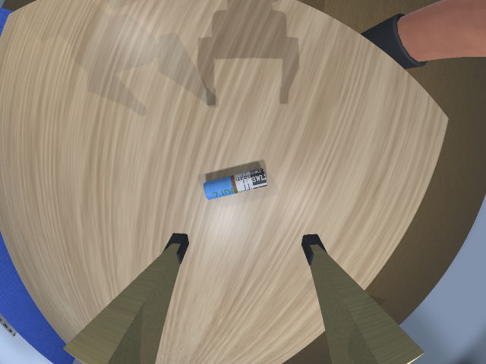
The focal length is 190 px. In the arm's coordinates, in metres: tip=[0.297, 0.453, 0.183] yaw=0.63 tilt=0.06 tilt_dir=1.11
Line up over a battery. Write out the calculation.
Battery: at (235, 183)
Going straight down, the gripper lands at: (240, 178)
Offset right in the image ~ -0.005 m
Offset up in the image ~ -0.005 m
Image right, in the arm's axes = (cos(yaw), sin(yaw)) = (cos(0.63), sin(0.63)) = (0.808, 0.589)
Image up, in the arm's axes = (-sin(yaw), cos(yaw)) = (-0.589, 0.808)
Move = offset right * image right + offset up * image up = -0.005 * (0.808, 0.589) + (-0.005) * (-0.589, 0.808) = (-0.001, -0.007) m
Target = tip + move = (0.297, 0.453) + (-0.001, -0.007) = (0.296, 0.446) m
Distance to move = sqrt((-0.001)**2 + (-0.007)**2) = 0.007 m
Lined up already (within 0.02 m)? 0.007 < 0.02, so yes
